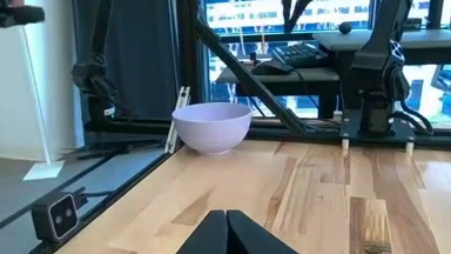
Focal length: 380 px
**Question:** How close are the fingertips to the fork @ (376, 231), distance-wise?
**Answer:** 0.395 m

